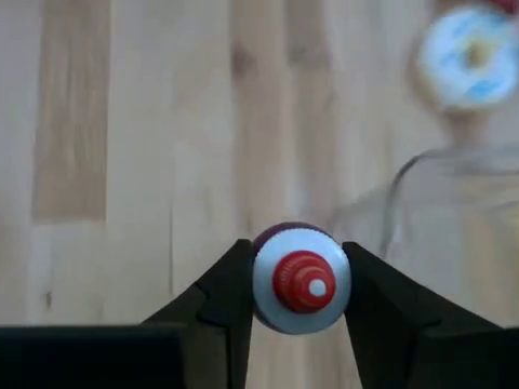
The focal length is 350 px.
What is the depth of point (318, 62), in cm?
28.2
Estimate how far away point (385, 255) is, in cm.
26.4
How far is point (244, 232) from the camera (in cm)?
25.0
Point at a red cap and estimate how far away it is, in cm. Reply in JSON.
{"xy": [302, 290], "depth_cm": 8.4}
